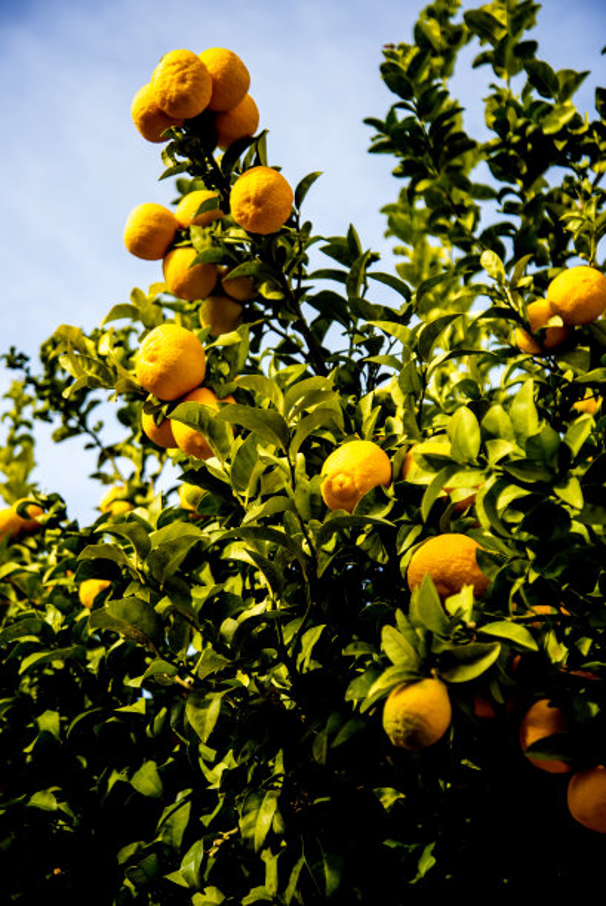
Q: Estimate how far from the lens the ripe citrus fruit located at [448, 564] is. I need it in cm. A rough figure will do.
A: 83 centimetres
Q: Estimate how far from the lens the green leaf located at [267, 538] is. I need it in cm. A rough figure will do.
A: 83 centimetres
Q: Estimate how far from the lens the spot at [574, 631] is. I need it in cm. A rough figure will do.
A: 83 centimetres
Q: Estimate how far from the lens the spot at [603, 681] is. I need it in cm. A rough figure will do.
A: 79 centimetres
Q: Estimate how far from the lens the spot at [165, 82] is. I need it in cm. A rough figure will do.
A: 104 centimetres
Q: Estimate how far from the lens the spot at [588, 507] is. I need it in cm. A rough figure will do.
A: 76 centimetres
